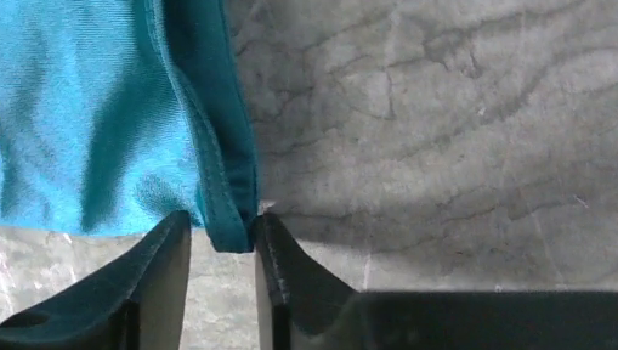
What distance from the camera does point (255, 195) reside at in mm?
145

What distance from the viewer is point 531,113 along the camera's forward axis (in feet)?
0.383

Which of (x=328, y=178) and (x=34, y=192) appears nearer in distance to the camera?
(x=328, y=178)

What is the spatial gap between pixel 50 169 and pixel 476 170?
13.5cm

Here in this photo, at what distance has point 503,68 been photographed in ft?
0.375

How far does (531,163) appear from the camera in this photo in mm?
122

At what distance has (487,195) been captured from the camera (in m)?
0.128

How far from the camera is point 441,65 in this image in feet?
0.386

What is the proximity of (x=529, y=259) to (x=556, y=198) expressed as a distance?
18 millimetres

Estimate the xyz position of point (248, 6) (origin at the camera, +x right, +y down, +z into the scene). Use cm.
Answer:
(-1.5, -4.1, 12.5)

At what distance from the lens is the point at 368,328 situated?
0.037 m

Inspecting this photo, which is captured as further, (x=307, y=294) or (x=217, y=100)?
(x=217, y=100)

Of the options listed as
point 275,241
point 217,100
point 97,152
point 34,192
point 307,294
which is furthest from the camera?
point 34,192

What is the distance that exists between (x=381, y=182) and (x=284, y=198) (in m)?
0.028

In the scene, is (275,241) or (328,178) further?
(328,178)

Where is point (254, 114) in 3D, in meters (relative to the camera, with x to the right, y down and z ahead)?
(-0.015, -0.016, 0.139)

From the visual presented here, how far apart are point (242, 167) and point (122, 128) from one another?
1.64 inches

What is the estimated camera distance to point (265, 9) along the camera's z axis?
12.4cm

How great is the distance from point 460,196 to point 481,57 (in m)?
0.034

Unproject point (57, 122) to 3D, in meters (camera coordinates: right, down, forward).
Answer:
(-0.081, -0.017, 0.161)

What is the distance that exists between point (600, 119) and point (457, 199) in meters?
0.034

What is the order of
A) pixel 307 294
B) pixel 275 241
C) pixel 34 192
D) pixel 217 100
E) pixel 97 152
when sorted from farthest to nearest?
pixel 34 192 > pixel 97 152 > pixel 217 100 > pixel 275 241 > pixel 307 294

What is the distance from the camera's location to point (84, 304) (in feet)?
0.258
